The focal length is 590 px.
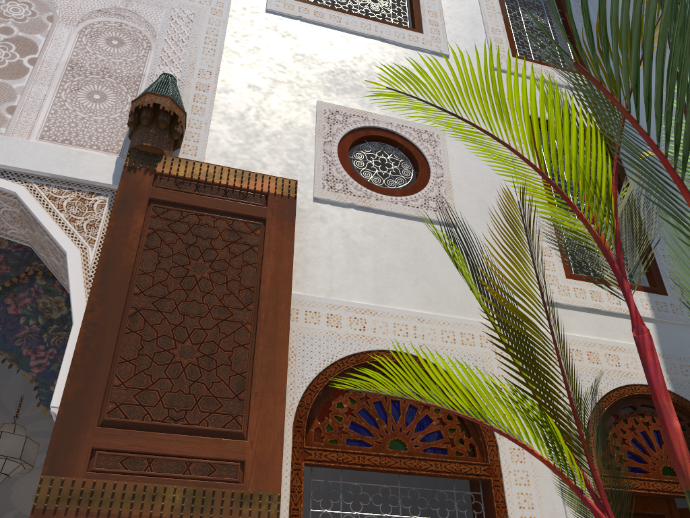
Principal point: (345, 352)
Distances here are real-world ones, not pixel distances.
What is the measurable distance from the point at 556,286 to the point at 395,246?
647 millimetres

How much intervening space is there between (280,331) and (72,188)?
0.84 m

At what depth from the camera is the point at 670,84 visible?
38.7 inches

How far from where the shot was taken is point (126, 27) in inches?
93.1

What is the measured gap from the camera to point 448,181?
2.40 meters

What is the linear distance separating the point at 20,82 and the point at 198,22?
81cm

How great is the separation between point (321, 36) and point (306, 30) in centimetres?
7

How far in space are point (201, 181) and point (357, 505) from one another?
2682 mm

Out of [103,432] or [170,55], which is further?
[170,55]

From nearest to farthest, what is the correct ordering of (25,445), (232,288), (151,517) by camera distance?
(151,517) → (232,288) → (25,445)

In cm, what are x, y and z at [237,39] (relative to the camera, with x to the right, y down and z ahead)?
(-46, -134, 252)

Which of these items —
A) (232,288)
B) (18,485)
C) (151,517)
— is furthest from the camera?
(18,485)

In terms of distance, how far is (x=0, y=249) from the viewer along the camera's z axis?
2039 mm

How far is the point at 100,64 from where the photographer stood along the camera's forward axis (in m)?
2.23

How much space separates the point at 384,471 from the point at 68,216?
1.25 metres

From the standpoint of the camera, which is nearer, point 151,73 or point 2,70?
point 2,70

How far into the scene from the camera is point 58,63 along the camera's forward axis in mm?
2172

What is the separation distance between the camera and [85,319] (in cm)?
162

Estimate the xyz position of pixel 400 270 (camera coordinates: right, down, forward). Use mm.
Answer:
(198, -293, 2104)

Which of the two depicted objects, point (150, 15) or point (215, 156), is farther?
point (150, 15)

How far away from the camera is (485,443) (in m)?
1.83

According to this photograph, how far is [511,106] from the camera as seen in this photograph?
153cm

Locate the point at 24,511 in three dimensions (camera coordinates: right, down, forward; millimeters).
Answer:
(-1901, 944, 3501)
